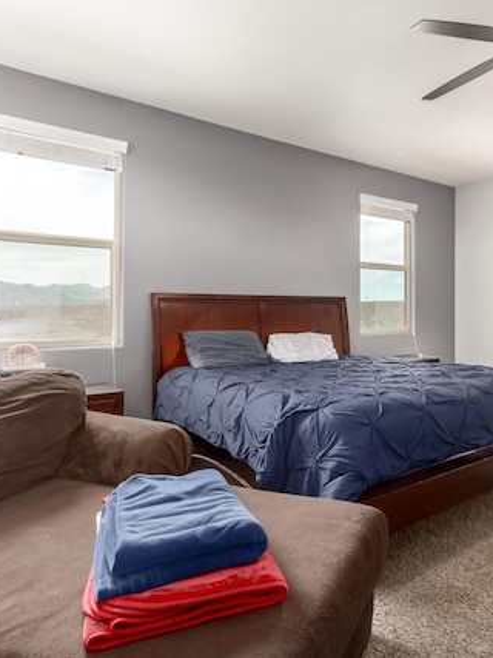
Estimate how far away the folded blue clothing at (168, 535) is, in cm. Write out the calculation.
Opposite edges: (91, 573), (265, 529)
True size ≈ 36.9 cm
Apparent size = √((265 − 91)² + (573 − 529)²) = 179 px
Focal length ≈ 470 px
Depth = focal length × true size ÷ apparent size = 470 × 36.9 ÷ 179 = 96.9 cm
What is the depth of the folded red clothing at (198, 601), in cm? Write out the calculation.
Opposite edges: (82, 614), (287, 588)
True size ≈ 38.4 cm
Apparent size = √((287 − 82)² + (614 − 588)²) = 207 px
Depth = focal length × true size ÷ apparent size = 470 × 38.4 ÷ 207 = 87.2 cm
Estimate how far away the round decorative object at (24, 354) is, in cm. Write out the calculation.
Opposite edges: (5, 356), (40, 356)
True size ≈ 22.8 cm
Apparent size = 40 − 5 = 35 px
Depth = focal length × true size ÷ apparent size = 470 × 22.8 ÷ 35 = 306.2 cm
